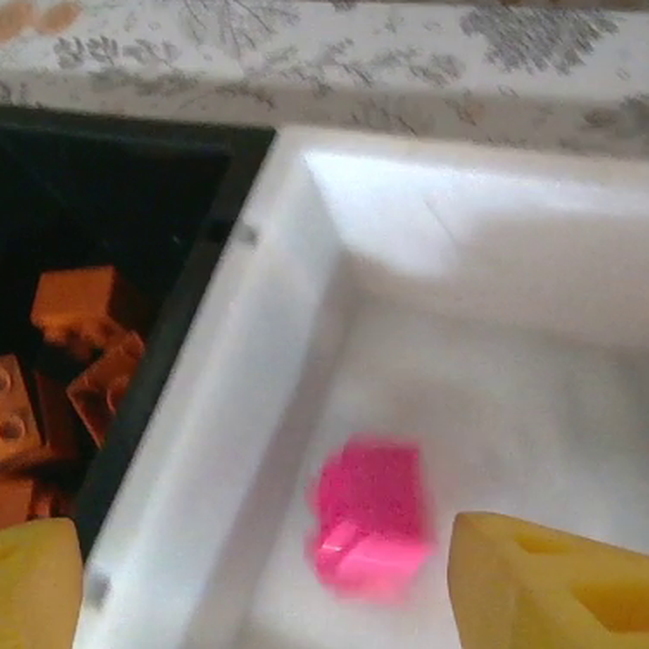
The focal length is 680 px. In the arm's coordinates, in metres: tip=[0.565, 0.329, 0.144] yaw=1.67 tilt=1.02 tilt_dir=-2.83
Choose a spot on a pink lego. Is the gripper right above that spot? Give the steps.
Pink lego: pixel (373, 542)
Where the gripper would land: (401, 624)
Error right in the picture ≈ 0.001 m
Error up in the picture ≈ 0.015 m
Picture right, in the arm's axes = (cos(yaw), sin(yaw)) = (cos(1.67), sin(1.67)) = (-0.099, 0.995)
Picture up, in the arm's axes = (-sin(yaw), cos(yaw)) = (-0.995, -0.099)
Move = error right * picture right + error up * picture up = 0.001 * (-0.099, 0.995) + 0.015 * (-0.995, -0.099) = (-0.015, 0.000) m
Target = tip + move = (0.565, 0.329) + (-0.015, 0.000) = (0.550, 0.329) m
Distance to move = sqrt((-0.015)^2 + 0.000^2) = 0.015 m
Lined up (within 0.02 m)? 0.015 < 0.02, so yes
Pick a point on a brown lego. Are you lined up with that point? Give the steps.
Brown lego: pixel (97, 392)
Where the gripper would land: (401, 624)
Error right in the picture ≈ -0.091 m
Error up in the picture ≈ 0.073 m
Picture right, in the arm's axes = (cos(yaw), sin(yaw)) = (cos(1.67), sin(1.67)) = (-0.099, 0.995)
Picture up, in the arm's axes = (-sin(yaw), cos(yaw)) = (-0.995, -0.099)
Move = error right * picture right + error up * picture up = -0.091 * (-0.099, 0.995) + 0.073 * (-0.995, -0.099) = (-0.064, -0.098) m
Target = tip + move = (0.565, 0.329) + (-0.064, -0.098) = (0.501, 0.231) m
Distance to move = sqrt((-0.064)^2 + (-0.098)^2) = 0.117 m
Lined up (within 0.02 m)? 0.117 >= 0.02, so no
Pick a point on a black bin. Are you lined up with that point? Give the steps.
Black bin: pixel (38, 190)
Where the gripper would land: (401, 624)
Error right in the picture ≈ -0.111 m
Error up in the picture ≈ 0.150 m
Picture right, in the arm's axes = (cos(yaw), sin(yaw)) = (cos(1.67), sin(1.67)) = (-0.099, 0.995)
Picture up, in the arm's axes = (-sin(yaw), cos(yaw)) = (-0.995, -0.099)
Move = error right * picture right + error up * picture up = -0.111 * (-0.099, 0.995) + 0.150 * (-0.995, -0.099) = (-0.138, -0.125) m
Target = tip + move = (0.565, 0.329) + (-0.138, -0.125) = (0.427, 0.204) m
Distance to move = sqrt((-0.138)^2 + (-0.125)^2) = 0.186 m
Lined up (within 0.02 m)? 0.186 >= 0.02, so no
